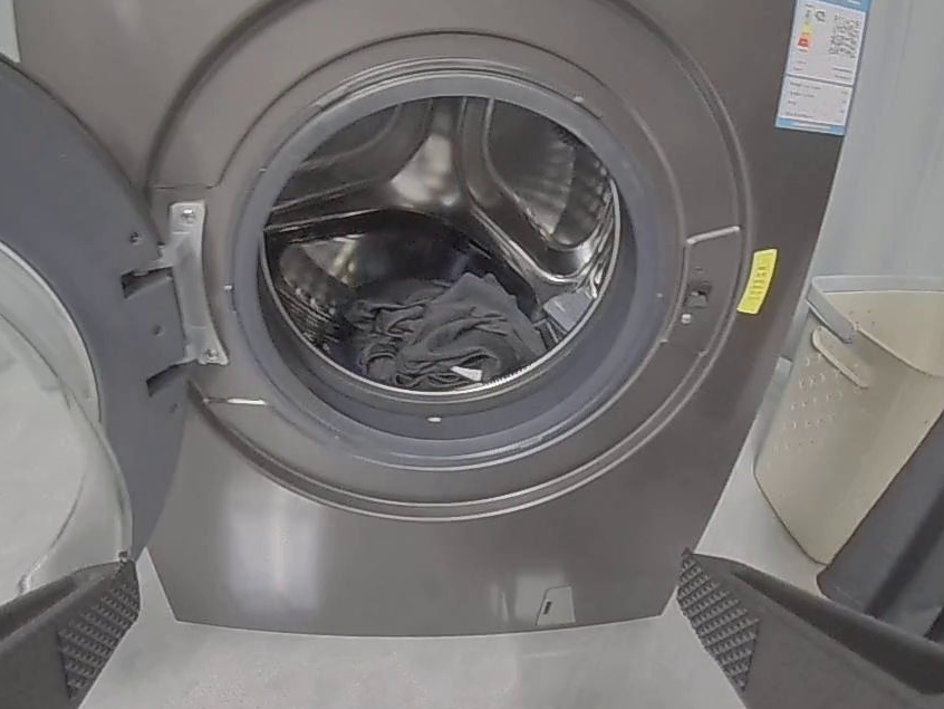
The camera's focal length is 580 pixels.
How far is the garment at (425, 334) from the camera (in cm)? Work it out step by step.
Real size ≈ 19.7 cm
Opposite edges: (351, 342), (535, 323)
Apparent size = √((535 − 351)² + (342 − 323)²) = 185 px
Depth = focal length × real size ÷ apparent size = 580 × 19.7 ÷ 185 = 61.8 cm
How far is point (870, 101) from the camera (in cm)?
85.8
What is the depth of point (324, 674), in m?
0.572
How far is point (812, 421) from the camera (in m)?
0.683
